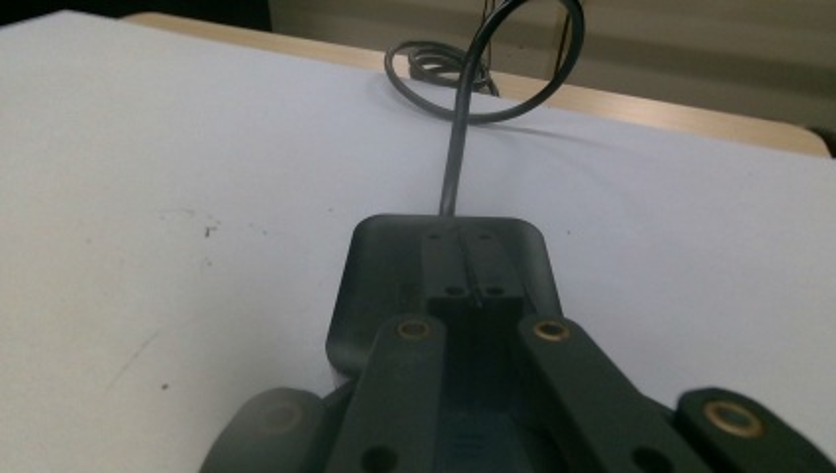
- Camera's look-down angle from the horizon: 43°
